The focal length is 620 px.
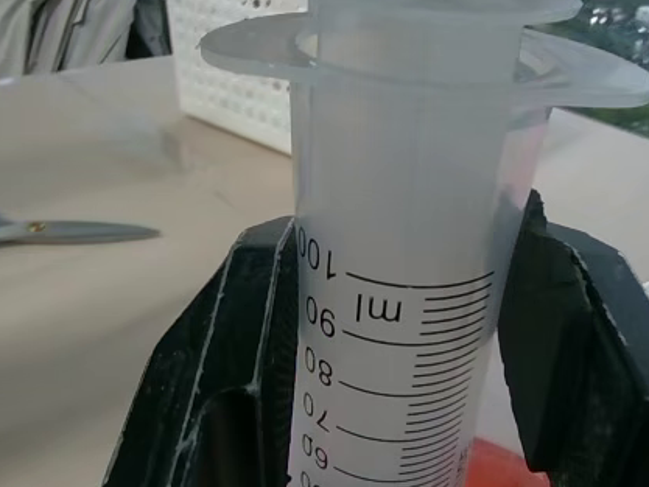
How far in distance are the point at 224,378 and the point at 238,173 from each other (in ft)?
1.234

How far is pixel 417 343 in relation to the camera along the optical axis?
82 millimetres

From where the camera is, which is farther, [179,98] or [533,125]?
[179,98]

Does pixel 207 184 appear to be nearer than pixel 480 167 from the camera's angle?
No

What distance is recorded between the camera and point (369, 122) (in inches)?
2.81

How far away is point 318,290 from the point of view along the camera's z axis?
84 mm

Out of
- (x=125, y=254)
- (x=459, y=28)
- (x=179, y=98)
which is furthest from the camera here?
(x=179, y=98)

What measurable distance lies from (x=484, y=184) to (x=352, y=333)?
2.7cm

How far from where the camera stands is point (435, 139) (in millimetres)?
70

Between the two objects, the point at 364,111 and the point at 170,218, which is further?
the point at 170,218

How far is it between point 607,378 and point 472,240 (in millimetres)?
23

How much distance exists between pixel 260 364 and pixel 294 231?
0.029 meters

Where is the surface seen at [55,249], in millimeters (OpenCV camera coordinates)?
(-149, 3, 341)

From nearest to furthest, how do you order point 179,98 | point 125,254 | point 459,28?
point 459,28 → point 125,254 → point 179,98

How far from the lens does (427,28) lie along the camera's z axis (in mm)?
65

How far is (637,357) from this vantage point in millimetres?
61

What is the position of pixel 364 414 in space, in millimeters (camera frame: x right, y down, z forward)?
(6, 24, 88)

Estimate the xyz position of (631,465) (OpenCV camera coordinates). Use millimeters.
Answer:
(31, 22, 62)

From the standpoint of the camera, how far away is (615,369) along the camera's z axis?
0.062 meters

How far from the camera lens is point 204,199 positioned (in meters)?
0.394

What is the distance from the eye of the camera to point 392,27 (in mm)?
65

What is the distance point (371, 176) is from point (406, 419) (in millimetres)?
37
